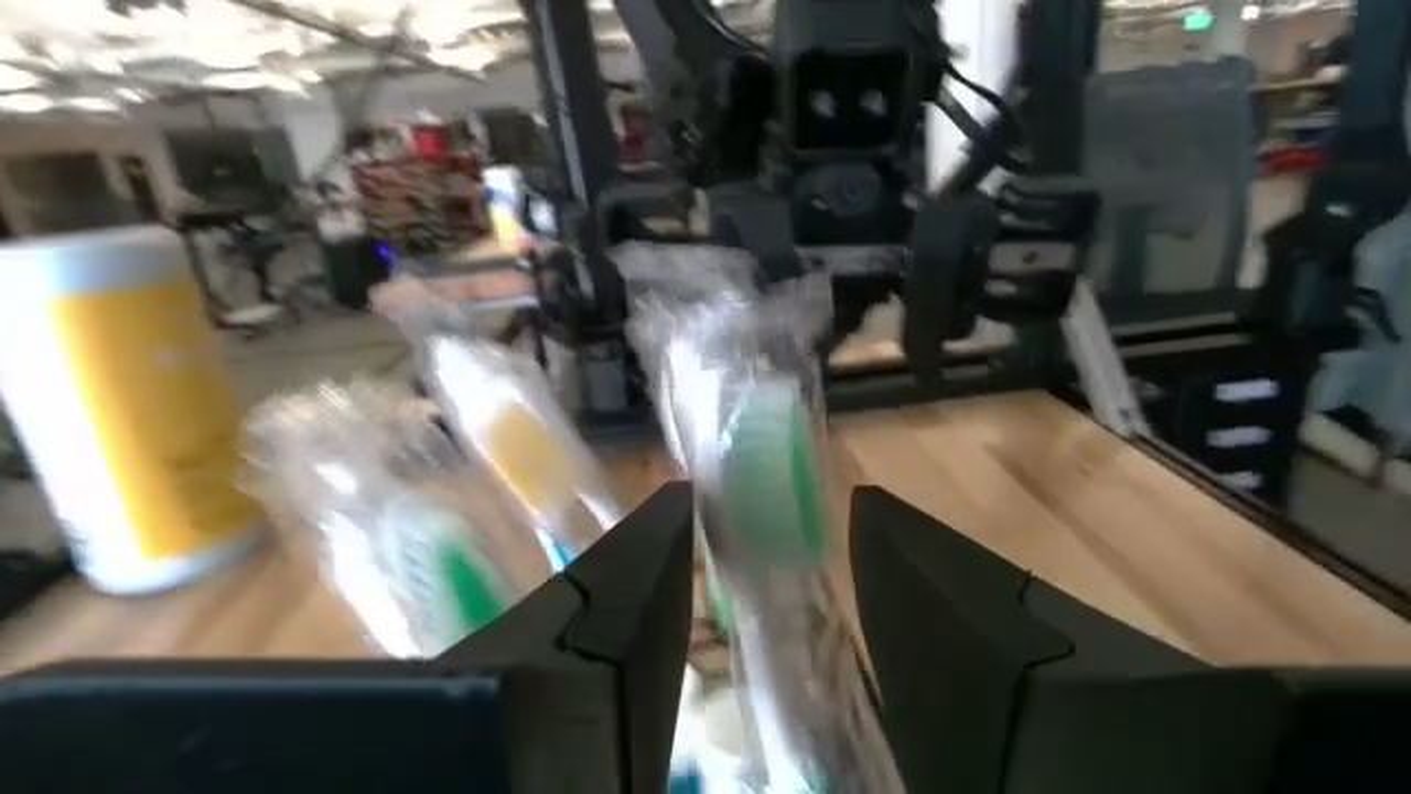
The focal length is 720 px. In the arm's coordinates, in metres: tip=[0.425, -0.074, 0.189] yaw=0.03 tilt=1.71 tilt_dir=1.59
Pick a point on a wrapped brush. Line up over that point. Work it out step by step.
Wrapped brush: pixel (750, 451)
Where the gripper would land: (787, 703)
Offset right in the image ≈ -0.003 m
Offset up in the image ≈ 0.010 m
Image right, in the arm's axes = (cos(yaw), sin(yaw)) = (cos(0.03), sin(0.03)) = (1.000, 0.030)
Image up, in the arm's axes = (-sin(yaw), cos(yaw)) = (-0.030, 1.000)
Move = offset right * image right + offset up * image up = -0.003 * (1.000, 0.030) + 0.010 * (-0.030, 1.000) = (-0.003, 0.010) m
Goal = tip + move = (0.425, -0.074) + (-0.003, 0.010) = (0.422, -0.064) m
Length of the move = sqrt((-0.003)^2 + 0.010^2) = 0.010 m
Lined up before the move (within 0.02 m)? 0.010 < 0.02, so yes
